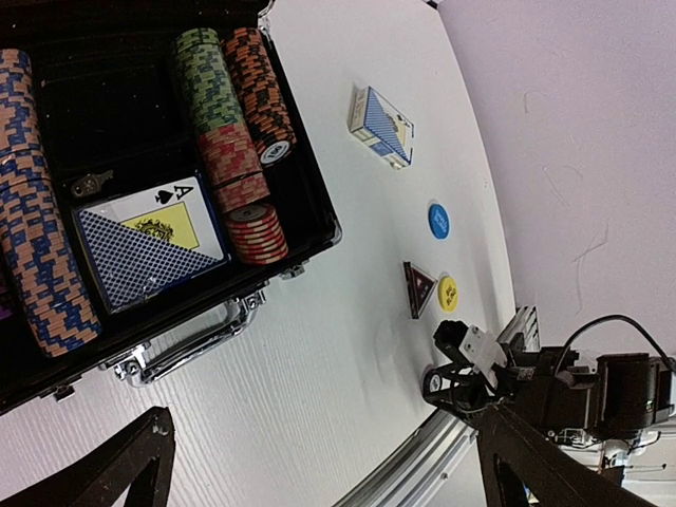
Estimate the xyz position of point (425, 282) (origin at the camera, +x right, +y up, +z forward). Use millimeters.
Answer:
(123, -45, 444)

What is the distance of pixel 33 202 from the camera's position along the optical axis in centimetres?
14.1

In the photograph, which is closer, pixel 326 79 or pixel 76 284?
pixel 76 284

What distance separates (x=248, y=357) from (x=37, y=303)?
0.545ft

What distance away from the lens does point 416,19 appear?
0.579 meters

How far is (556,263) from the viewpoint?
66.7cm

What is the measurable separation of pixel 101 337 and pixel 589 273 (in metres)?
0.810

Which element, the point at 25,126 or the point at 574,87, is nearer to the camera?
the point at 25,126

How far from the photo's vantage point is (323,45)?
38.3 centimetres

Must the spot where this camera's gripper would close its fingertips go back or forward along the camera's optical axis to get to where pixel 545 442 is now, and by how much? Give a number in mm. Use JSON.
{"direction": "back", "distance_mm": 26}

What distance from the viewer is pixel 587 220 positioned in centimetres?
60.0

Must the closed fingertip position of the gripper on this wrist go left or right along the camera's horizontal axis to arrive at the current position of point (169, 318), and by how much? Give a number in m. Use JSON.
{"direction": "left", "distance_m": 0.093}

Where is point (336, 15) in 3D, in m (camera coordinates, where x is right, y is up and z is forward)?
(0.012, 0.308, 0.409)

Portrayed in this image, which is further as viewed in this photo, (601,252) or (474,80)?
(474,80)

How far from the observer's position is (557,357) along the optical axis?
29.8 centimetres

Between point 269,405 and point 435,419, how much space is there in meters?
0.274

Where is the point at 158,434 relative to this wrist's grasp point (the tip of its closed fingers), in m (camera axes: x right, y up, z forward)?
(-0.047, 0.001, -0.010)

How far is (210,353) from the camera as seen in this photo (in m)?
0.249

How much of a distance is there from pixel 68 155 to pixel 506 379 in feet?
1.443

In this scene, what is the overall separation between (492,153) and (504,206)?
11.9cm

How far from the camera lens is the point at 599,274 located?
0.600 meters

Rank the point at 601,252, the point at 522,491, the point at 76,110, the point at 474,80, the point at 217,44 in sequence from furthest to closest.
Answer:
the point at 474,80
the point at 601,252
the point at 217,44
the point at 76,110
the point at 522,491

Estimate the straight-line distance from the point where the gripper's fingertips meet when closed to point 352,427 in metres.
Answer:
0.276

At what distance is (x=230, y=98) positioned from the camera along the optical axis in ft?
0.765

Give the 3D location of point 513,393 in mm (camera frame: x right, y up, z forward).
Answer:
(196, -154, 323)

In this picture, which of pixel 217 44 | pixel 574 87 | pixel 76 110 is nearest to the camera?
pixel 76 110

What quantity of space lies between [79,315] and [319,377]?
219 mm
